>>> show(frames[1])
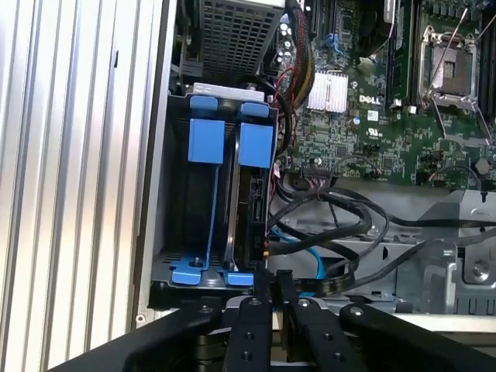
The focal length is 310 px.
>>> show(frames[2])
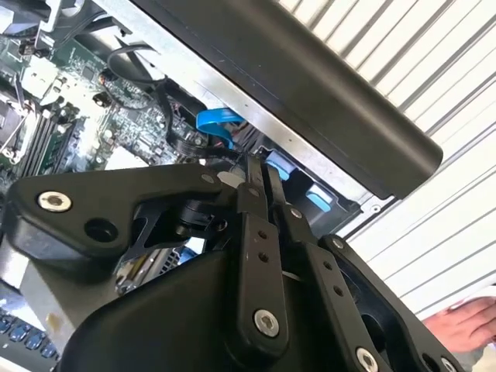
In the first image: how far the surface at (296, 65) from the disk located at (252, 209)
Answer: 0.15 meters.
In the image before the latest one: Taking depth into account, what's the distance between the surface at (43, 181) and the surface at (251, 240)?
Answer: 0.24 meters.
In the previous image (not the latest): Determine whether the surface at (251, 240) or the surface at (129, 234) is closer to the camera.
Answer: The surface at (251, 240).
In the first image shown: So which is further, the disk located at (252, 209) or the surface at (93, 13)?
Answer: The surface at (93, 13).
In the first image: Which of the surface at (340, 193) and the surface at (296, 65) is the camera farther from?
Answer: The surface at (340, 193).
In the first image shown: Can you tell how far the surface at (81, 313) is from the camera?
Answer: 0.31 meters.
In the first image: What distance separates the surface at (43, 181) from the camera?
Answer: 0.31 meters.
